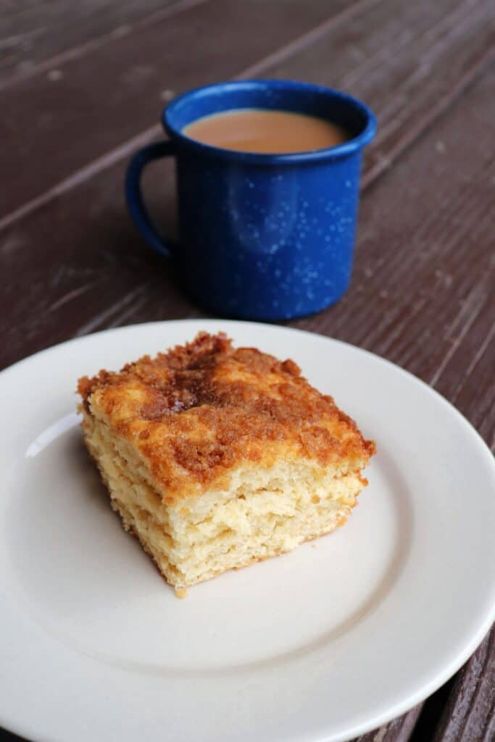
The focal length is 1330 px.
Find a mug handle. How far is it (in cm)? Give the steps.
Position in the image: (137, 195)
Edge pixels: (145, 148), (156, 251)
Size in the image = √((156 − 145)² + (251 − 148)²) = 104 px
Real size ≈ 4.4 cm
Distance = focal length × real size ÷ size in the image = 1330 × 4.4 ÷ 104 = 56.3 cm
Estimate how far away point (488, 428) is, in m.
0.496
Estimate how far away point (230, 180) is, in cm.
51.7
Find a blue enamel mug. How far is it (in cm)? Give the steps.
Position in the image: (259, 205)
Edge pixels: (254, 318), (264, 80)
Size in the image = √((264 − 254)² + (318 − 80)²) = 238 px
Real size ≈ 9.6 cm
Distance = focal length × real size ÷ size in the image = 1330 × 9.6 ÷ 238 = 53.6 cm
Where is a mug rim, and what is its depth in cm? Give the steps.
Position in the image: (269, 156)
Edge pixels: (161, 119), (375, 128)
Size in the image = √((375 − 161)² + (128 − 119)²) = 214 px
Real size ≈ 8.4 cm
Distance = focal length × real size ÷ size in the image = 1330 × 8.4 ÷ 214 = 52.2 cm
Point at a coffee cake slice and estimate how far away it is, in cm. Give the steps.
Position in the image: (220, 456)
Edge pixels: (82, 422), (361, 489)
Size in the image = √((361 − 82)² + (489 − 422)²) = 287 px
Real size ≈ 9.4 cm
Distance = focal length × real size ÷ size in the image = 1330 × 9.4 ÷ 287 = 43.6 cm
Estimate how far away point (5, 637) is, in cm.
39.6
